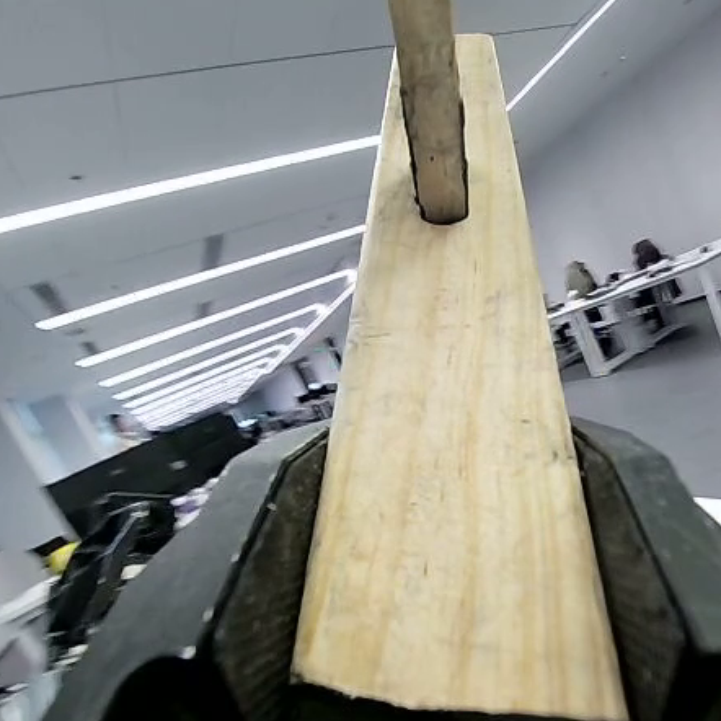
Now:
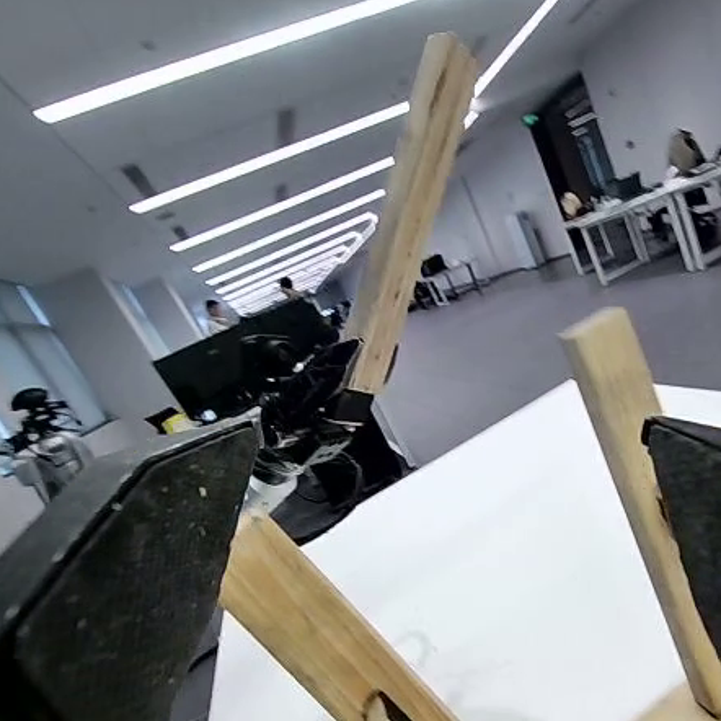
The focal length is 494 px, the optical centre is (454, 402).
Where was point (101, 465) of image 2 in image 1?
on the gripper
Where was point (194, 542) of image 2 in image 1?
on the gripper
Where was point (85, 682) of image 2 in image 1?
on the gripper
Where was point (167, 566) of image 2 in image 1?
on the gripper
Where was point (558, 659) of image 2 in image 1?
out of view
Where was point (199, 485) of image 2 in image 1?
on the gripper
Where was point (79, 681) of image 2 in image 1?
on the gripper
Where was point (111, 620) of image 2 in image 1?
on the gripper
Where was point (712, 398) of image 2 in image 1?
hidden
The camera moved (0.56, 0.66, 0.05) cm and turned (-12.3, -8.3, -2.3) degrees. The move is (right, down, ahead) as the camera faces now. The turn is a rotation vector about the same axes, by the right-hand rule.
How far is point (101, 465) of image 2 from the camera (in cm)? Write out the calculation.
Match in image 1: it moves with the camera, so can't triangulate
Depth by eye ≈ 6.9 cm
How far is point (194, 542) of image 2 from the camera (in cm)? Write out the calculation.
Match in image 1: it moves with the camera, so can't triangulate
Depth by eye ≈ 7.5 cm
